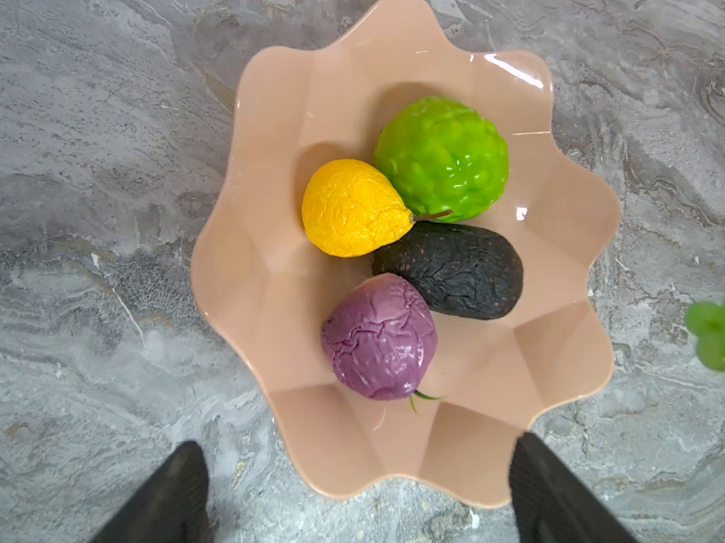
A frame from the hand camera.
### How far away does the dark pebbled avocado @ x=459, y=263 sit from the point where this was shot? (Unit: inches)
9.2 in.

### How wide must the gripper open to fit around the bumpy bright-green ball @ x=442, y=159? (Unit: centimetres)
5.9 cm.

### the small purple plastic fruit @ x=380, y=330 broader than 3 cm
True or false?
True.

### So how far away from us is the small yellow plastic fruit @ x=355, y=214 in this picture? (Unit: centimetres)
21.3 cm.

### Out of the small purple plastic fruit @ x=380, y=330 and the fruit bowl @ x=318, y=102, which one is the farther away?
The fruit bowl.

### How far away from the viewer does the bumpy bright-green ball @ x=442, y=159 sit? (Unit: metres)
0.214 m.

